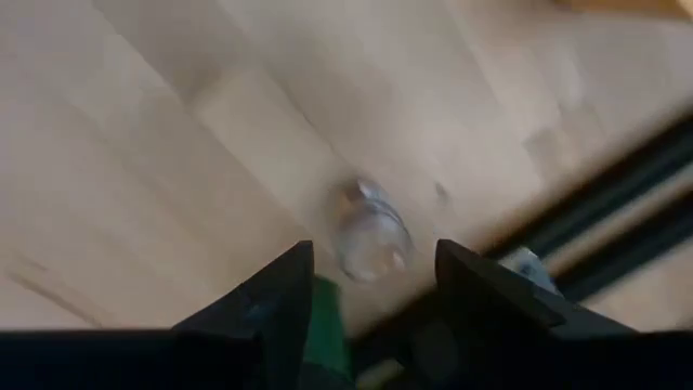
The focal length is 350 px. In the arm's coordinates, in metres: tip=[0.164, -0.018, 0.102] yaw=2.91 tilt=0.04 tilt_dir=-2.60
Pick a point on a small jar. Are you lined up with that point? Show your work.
Small jar: pixel (368, 230)
Going straight down, the gripper lands at: (357, 164)
Error right in the image ≈ 0.004 m
Error up in the image ≈ -0.024 m
Image right, in the arm's axes = (cos(yaw), sin(yaw)) = (cos(2.91), sin(2.91)) = (-0.973, 0.230)
Image up, in the arm's axes = (-sin(yaw), cos(yaw)) = (-0.230, -0.973)
Move = error right × image right + error up × image up = 0.004 × (-0.973, 0.230) + (-0.024) × (-0.230, -0.973) = (0.002, 0.024) m
Goal = tip + move = (0.164, -0.018) + (0.002, 0.024) = (0.166, 0.006) m
Length of the move = √(0.002² + 0.024²) = 0.024 m
Lined up (within 0.02 m)? 0.024 ≥ 0.02, so no
